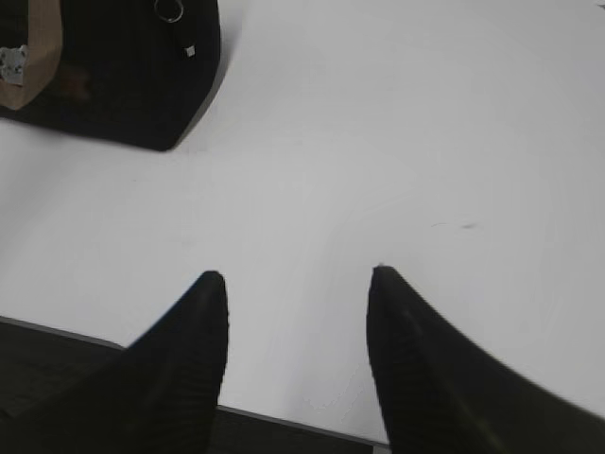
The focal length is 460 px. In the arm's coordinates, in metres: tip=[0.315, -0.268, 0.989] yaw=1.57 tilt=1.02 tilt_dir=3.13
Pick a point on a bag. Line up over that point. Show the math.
Bag: pixel (130, 84)
Going straight down, the gripper lands at: (290, 436)
Offset right in the image ≈ -0.128 m
Offset up in the image ≈ 0.248 m
Image right, in the arm's axes = (cos(yaw), sin(yaw)) = (cos(1.57), sin(1.57)) = (0.001, 1.000)
Image up, in the arm's axes = (-sin(yaw), cos(yaw)) = (-1.000, 0.001)
Move = offset right * image right + offset up * image up = -0.128 * (0.001, 1.000) + 0.248 * (-1.000, 0.001) = (-0.248, -0.128) m
Goal = tip + move = (0.315, -0.268) + (-0.248, -0.128) = (0.067, -0.396) m
Distance to move = sqrt((-0.248)^2 + (-0.128)^2) = 0.279 m
Lined up before moving (within 0.02 m)? 0.279 >= 0.02, so no
